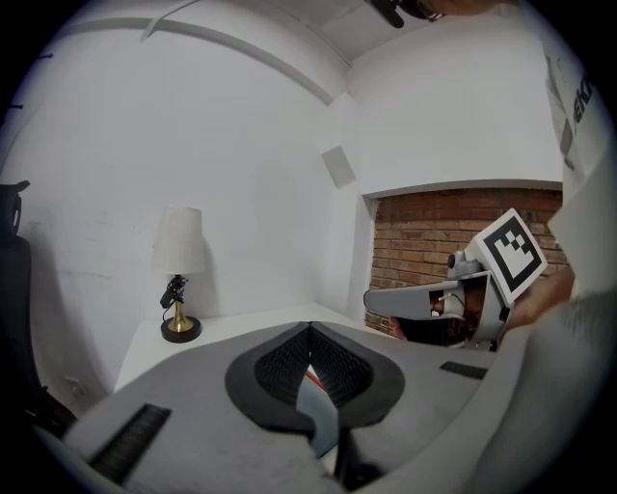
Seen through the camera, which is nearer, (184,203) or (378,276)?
(184,203)

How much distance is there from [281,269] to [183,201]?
498mm

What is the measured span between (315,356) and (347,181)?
0.944 meters

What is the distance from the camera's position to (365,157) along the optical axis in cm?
83.0

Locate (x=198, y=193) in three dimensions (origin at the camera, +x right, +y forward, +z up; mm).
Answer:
(-416, 441, 196)

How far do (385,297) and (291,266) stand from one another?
61.9 centimetres

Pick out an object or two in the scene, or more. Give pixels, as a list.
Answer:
- notebook (317, 410)
- pen (311, 371)

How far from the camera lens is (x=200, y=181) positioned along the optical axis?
0.441m

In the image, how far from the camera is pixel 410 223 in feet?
2.502

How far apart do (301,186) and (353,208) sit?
32.9cm

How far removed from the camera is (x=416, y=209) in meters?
0.735

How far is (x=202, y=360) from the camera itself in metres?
0.047

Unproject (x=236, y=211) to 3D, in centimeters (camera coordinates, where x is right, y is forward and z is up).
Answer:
(-30.0, 54.3, 14.0)

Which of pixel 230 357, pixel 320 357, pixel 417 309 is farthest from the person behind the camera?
pixel 417 309

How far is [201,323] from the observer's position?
1.382 feet

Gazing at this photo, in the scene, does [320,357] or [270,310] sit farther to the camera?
[270,310]

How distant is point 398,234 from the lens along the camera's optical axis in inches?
31.91

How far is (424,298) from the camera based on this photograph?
10.9cm
